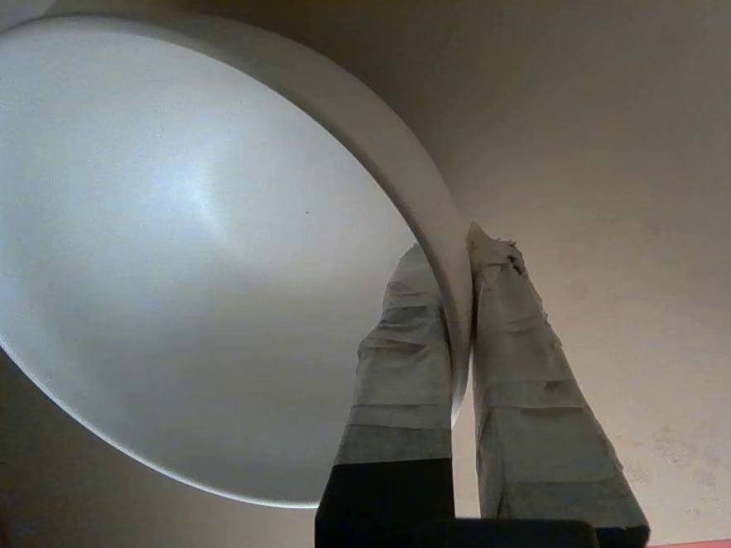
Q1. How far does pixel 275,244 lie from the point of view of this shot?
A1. Looks like 23.4 centimetres.

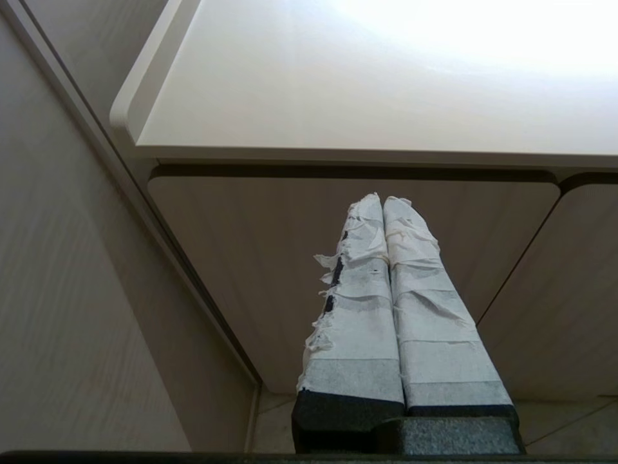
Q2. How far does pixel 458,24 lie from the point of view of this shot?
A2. Looks like 46.7 centimetres.

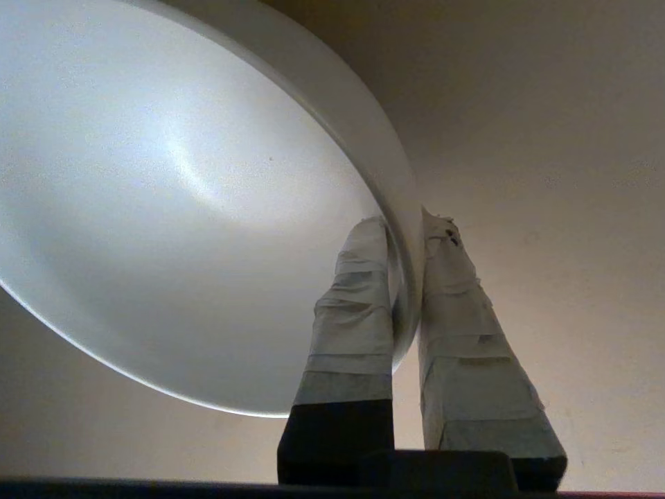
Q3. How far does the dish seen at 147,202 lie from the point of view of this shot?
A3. Looks like 23.9 centimetres.

